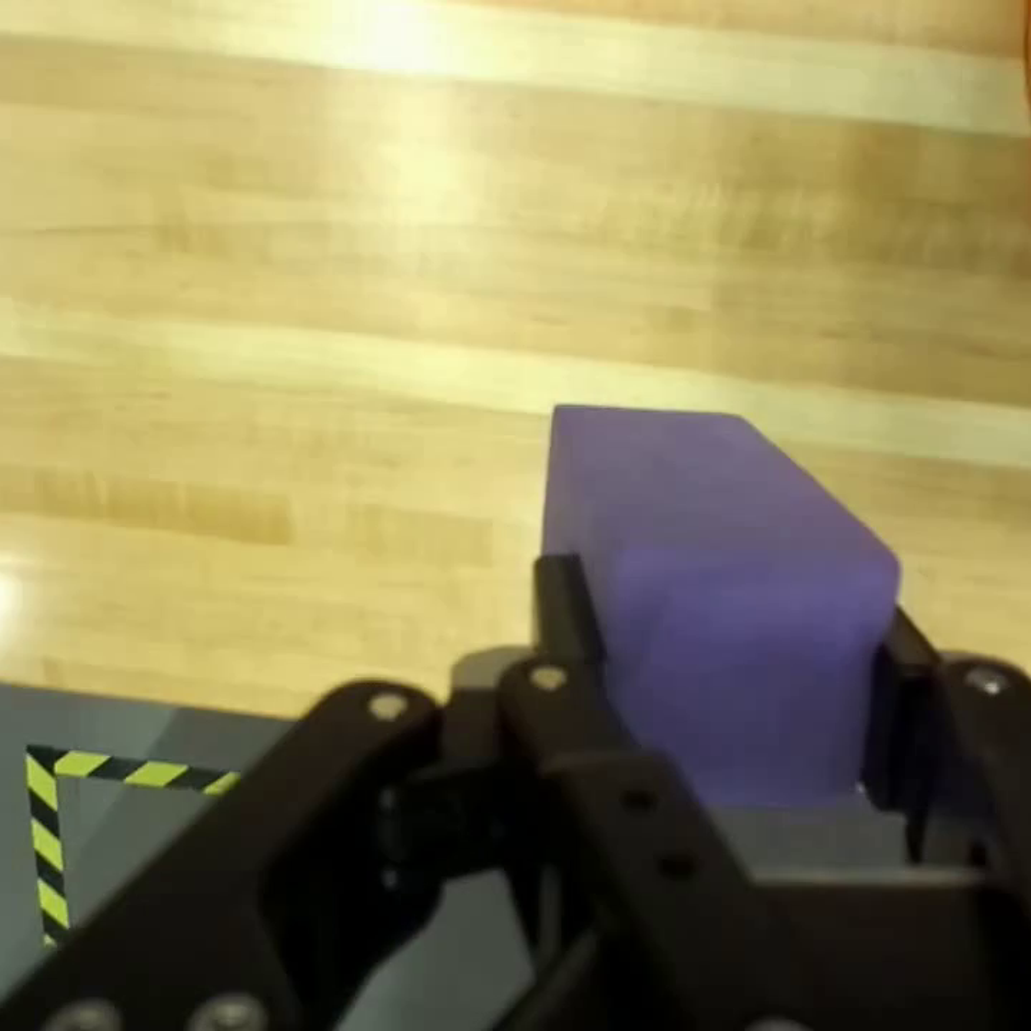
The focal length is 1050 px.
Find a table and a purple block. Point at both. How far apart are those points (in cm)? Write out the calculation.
Table: pixel (172, 387), depth ≈ 47.0 cm
Purple block: pixel (709, 544), depth ≈ 13.8 cm
Offset in the image plane ≈ 18.9 cm
Depth offset = 47.0 − 13.8 = 33.2 cm
Total distance = √(offset in the image plane² + depth offset²) = √(18.9² + 33.2²) = 38.2 cm
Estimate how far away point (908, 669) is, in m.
0.13
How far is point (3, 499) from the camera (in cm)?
49.9
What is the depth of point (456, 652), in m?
0.52
